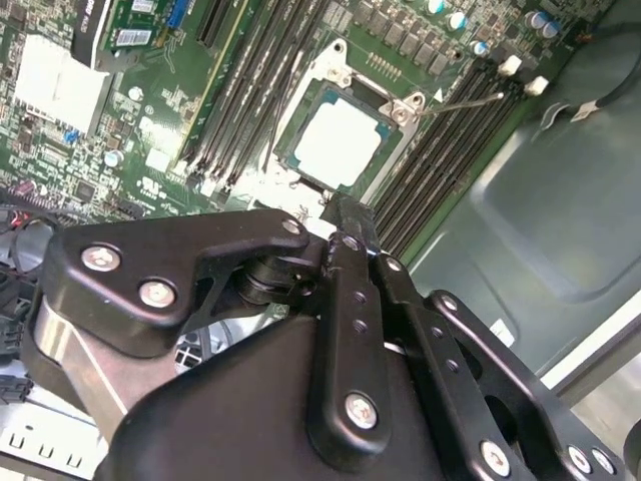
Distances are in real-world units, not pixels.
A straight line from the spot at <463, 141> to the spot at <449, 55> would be 52 millimetres long.
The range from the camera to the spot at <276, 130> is 249 millimetres.
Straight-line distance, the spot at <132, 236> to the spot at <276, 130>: 185 millimetres.
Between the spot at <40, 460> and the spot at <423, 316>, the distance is 303 millimetres.
